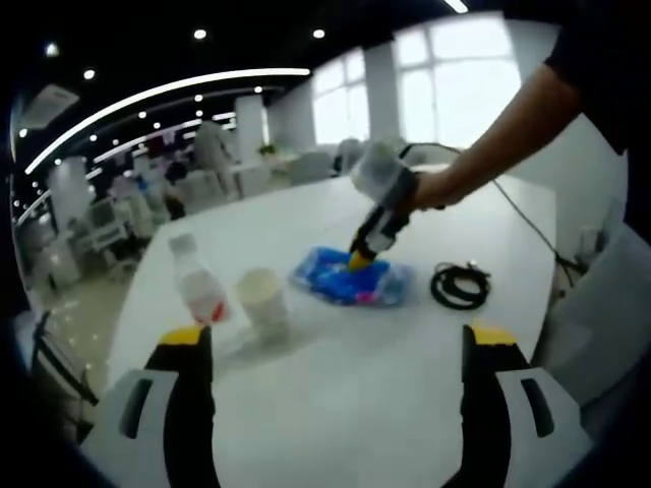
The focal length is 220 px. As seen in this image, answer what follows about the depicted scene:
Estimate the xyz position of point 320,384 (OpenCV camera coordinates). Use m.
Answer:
(-0.015, 0.168, 0.207)

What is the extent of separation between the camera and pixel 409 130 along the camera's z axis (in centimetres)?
258.7

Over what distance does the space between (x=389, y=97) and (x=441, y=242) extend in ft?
9.897

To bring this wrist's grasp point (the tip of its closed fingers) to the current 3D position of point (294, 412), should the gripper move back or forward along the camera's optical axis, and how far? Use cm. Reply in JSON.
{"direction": "forward", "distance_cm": 5.0}

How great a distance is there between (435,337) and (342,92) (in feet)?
13.771

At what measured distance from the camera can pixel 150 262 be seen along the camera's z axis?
0.483 m

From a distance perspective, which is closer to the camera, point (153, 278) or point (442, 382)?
point (442, 382)

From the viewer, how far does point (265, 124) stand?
539.4 cm

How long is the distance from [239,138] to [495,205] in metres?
5.701

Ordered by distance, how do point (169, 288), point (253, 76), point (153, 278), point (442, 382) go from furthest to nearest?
point (253, 76), point (153, 278), point (169, 288), point (442, 382)

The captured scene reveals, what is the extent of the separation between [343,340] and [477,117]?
261.9 cm

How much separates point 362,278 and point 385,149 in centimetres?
20.1

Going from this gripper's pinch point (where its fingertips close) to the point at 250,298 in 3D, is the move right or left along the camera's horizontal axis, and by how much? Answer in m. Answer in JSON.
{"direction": "left", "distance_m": 0.096}

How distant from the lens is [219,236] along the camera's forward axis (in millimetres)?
619

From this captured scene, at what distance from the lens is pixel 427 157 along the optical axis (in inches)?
97.53

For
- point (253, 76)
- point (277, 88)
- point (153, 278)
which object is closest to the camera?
point (153, 278)

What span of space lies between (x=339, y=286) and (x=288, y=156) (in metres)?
3.468

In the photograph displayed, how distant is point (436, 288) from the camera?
1.078 ft

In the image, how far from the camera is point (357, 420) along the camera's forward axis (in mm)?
163

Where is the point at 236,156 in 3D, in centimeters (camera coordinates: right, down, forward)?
(-248.8, -211.3, 484.6)

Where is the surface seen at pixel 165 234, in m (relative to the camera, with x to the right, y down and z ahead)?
(-0.696, -0.018, 0.694)

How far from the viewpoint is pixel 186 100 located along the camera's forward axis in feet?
10.908

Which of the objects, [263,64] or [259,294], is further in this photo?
[263,64]

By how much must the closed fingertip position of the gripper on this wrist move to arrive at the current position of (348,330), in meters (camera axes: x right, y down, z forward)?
(0.023, 0.079, 0.159)

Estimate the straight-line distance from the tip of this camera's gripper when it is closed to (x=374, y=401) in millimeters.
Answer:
146

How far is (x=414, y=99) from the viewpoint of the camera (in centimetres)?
230.6
